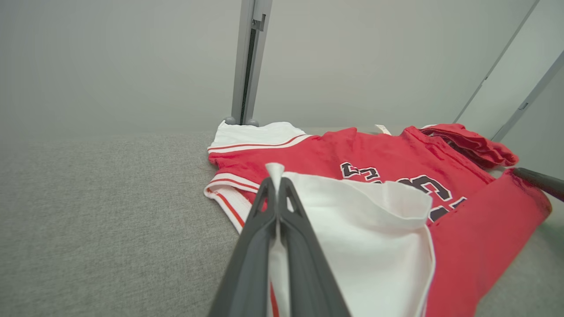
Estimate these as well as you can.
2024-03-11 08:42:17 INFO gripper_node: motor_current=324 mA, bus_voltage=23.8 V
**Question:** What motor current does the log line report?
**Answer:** The log line reports a motor current of 324 mA.

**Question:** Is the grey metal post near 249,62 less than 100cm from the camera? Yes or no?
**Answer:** Yes.

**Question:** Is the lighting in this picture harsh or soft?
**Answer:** The lighting is soft and fairly even, with no harsh shadows.

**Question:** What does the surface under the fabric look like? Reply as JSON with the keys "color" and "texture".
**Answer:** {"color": "grey", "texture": "finely speckled"}

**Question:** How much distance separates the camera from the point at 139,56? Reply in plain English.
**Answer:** About 44.2cm from the camera.

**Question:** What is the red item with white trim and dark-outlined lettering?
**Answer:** It looks like a red sports-style shirt or jersey with white trim.

